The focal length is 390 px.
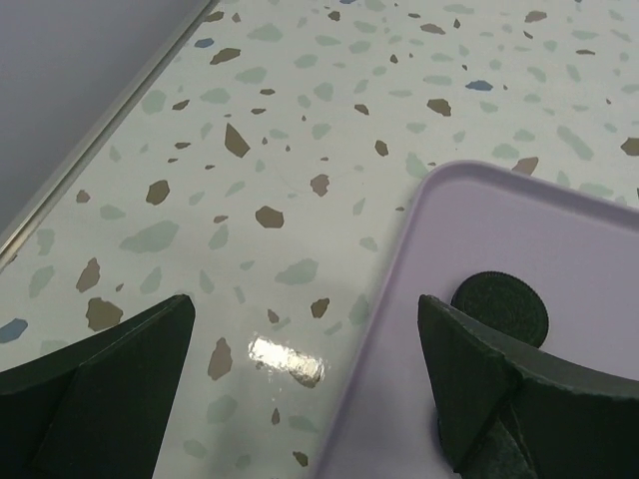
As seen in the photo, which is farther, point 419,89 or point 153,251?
point 419,89

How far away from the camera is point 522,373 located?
78 millimetres

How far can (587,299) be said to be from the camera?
0.673 feet

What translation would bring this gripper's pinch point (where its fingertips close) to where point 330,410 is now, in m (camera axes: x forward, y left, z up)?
(0.036, -0.011, -0.056)

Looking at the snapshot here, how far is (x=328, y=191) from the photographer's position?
9.63 inches

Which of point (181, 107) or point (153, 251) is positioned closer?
point (153, 251)

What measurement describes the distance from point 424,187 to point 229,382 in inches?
6.04

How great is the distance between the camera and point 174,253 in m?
0.226

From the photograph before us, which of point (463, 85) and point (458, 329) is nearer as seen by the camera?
point (458, 329)

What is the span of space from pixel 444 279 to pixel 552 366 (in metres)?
0.131

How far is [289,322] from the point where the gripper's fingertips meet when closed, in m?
0.061

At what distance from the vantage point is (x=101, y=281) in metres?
0.219

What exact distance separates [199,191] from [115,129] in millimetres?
89

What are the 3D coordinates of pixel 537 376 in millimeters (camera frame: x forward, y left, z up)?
(75, -41, -26)

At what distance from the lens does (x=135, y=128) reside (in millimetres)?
273

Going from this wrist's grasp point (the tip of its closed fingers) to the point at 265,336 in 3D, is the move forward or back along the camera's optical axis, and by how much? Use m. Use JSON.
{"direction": "forward", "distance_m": 0.054}

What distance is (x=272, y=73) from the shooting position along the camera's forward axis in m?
0.296

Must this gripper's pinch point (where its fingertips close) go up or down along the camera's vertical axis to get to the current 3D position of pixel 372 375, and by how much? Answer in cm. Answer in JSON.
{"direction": "down", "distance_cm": 4.1}

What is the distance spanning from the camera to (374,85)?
0.946ft

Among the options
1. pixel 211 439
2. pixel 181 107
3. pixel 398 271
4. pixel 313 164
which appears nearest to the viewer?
pixel 211 439

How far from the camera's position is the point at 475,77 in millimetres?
291

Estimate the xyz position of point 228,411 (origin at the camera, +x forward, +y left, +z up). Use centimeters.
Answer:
(18.6, 4.7, -8.1)

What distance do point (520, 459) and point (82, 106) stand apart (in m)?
0.345

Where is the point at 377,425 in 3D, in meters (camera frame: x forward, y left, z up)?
(0.179, -0.024, -0.085)

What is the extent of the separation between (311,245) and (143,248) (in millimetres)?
99

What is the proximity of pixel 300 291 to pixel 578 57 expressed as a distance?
11.22 inches

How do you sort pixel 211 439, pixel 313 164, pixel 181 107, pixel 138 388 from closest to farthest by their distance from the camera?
1. pixel 138 388
2. pixel 211 439
3. pixel 313 164
4. pixel 181 107
